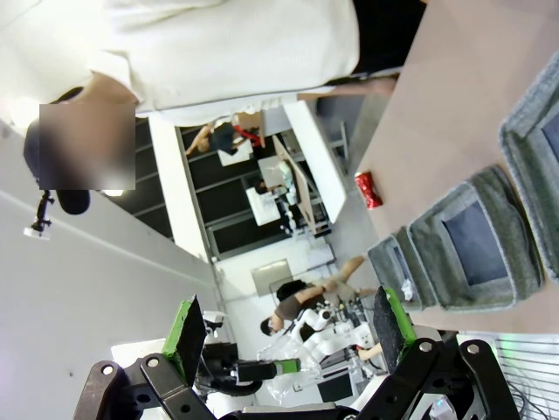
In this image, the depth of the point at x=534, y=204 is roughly 0.31m.
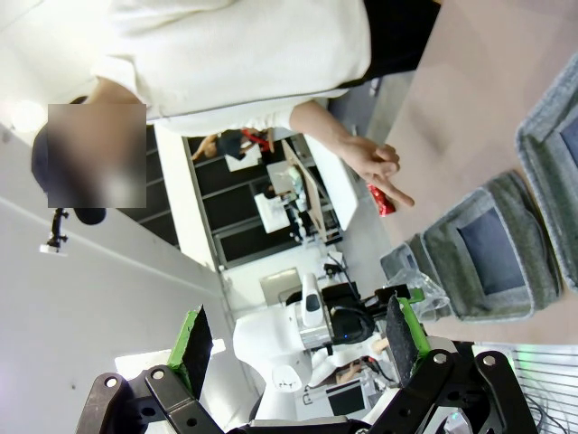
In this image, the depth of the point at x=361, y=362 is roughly 2.53m.
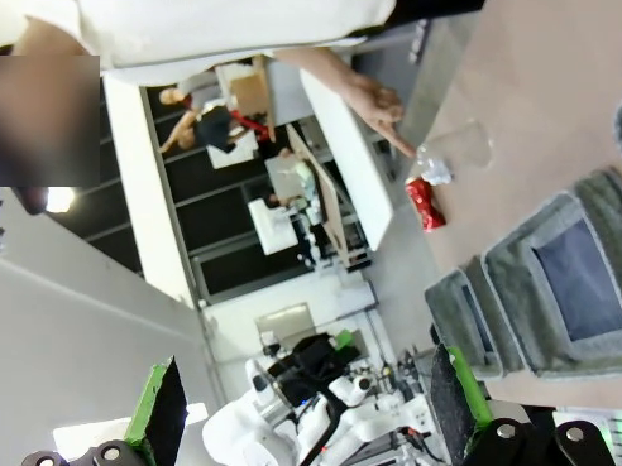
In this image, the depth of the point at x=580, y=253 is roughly 0.55m.
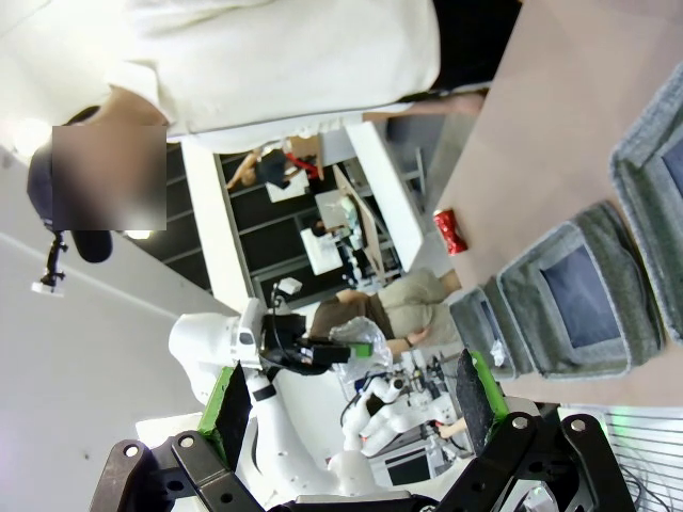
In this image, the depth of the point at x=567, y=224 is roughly 0.44m.
